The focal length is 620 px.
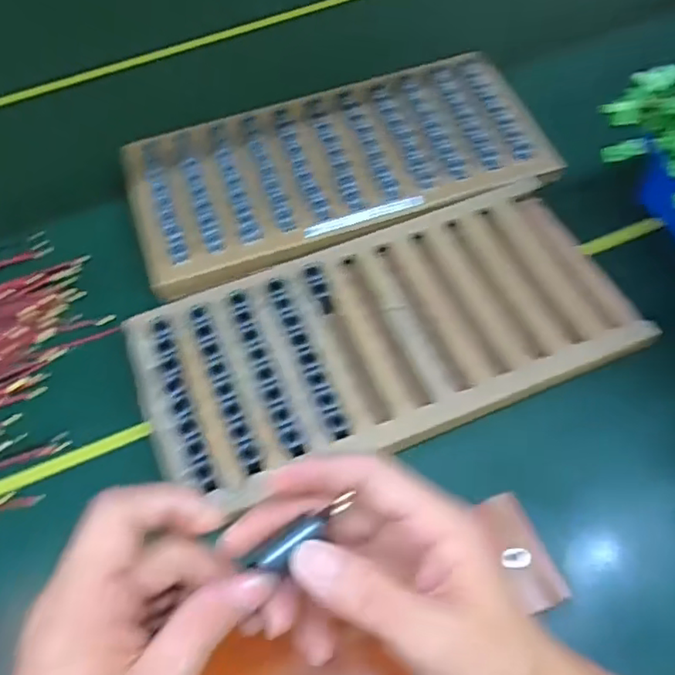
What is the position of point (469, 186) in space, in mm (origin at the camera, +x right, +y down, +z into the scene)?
(113, -129, 527)

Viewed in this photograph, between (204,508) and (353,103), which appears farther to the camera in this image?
(353,103)

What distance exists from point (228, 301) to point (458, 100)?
0.297 m

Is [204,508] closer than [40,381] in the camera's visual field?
Yes

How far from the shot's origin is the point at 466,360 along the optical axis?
0.452m

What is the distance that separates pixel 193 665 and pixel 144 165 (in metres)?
0.447

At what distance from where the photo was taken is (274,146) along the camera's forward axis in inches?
22.28

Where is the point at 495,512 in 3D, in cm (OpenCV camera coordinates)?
(10.4, 11.5, 40.6)

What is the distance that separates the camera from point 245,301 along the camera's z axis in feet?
1.570

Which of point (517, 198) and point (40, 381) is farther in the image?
point (517, 198)

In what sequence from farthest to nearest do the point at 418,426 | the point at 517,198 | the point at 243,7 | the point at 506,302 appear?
the point at 243,7 > the point at 517,198 > the point at 506,302 > the point at 418,426

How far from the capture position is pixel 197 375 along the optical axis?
44.7 cm

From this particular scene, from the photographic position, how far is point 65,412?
0.472 metres

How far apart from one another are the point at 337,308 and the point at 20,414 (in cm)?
25.7

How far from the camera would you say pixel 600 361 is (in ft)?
1.459

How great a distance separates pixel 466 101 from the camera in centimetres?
58.1

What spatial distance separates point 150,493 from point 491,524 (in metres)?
0.239

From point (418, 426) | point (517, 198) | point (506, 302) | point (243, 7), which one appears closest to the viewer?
point (418, 426)

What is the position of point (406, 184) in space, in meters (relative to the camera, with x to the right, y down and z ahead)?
(0.060, -0.132, 0.531)

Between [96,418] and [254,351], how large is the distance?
13.2 centimetres

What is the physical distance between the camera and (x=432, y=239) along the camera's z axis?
1.682 feet

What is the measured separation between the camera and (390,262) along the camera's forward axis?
0.501 m

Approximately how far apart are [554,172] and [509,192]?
1.88 inches
